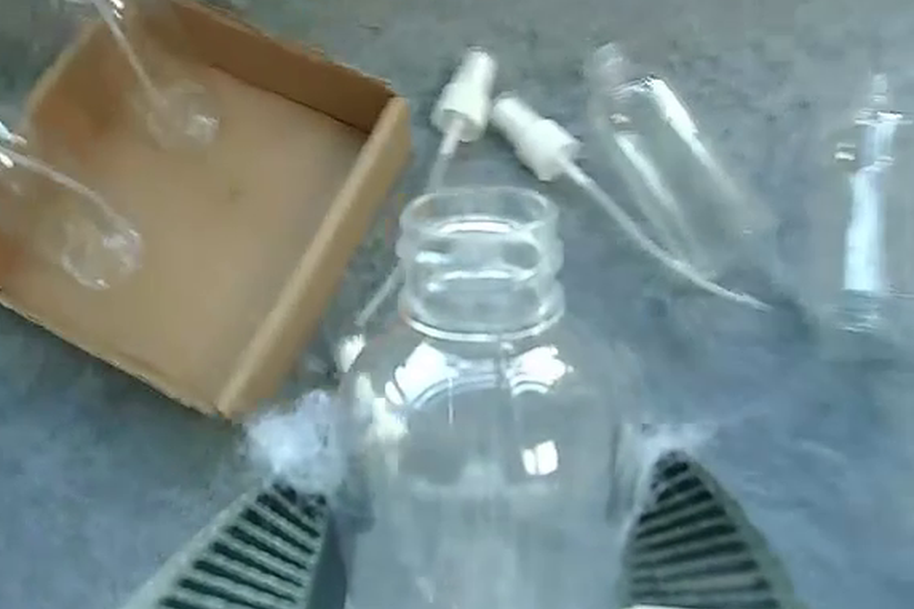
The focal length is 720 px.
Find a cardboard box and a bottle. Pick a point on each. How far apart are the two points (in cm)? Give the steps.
Cardboard box: pixel (253, 224), depth ≈ 33.1 cm
Bottle: pixel (40, 205), depth ≈ 33.3 cm
Offset across the image ≈ 9.8 cm
Depth offset = 33.3 - 33.1 = 0.2 cm
Total distance = √(offset across the image² + depth offset²) = √(9.8² + 0.2²) = 9.8 cm
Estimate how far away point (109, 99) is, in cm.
34.5
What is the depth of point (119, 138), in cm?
34.6
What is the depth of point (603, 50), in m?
0.336
